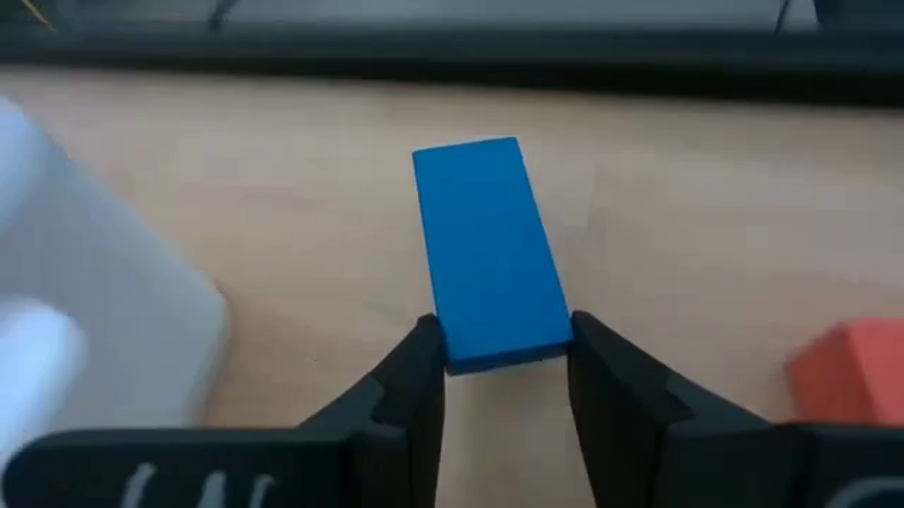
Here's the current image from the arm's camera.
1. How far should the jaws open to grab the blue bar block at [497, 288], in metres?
0.029 m
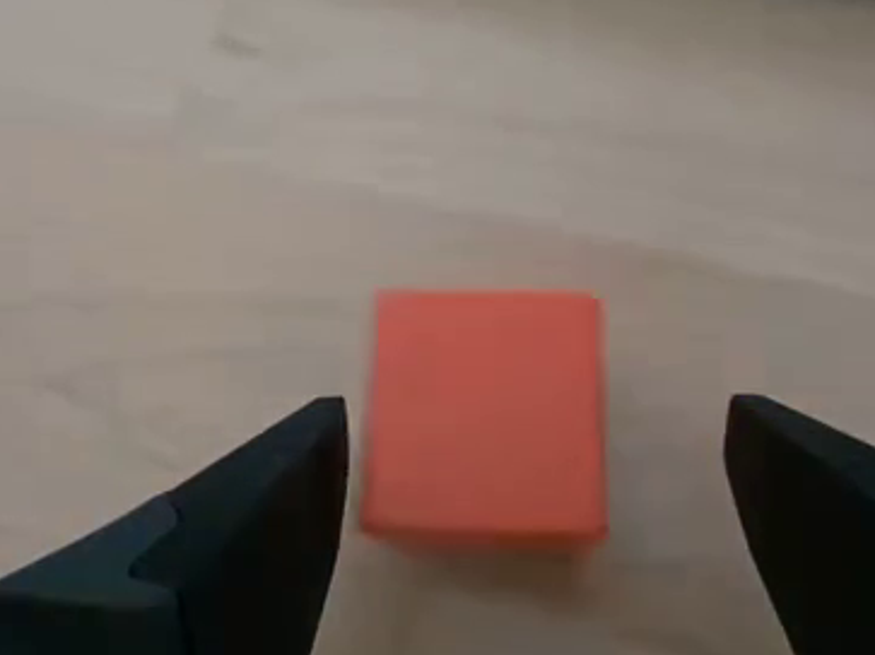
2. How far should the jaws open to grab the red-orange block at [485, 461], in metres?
0.029 m
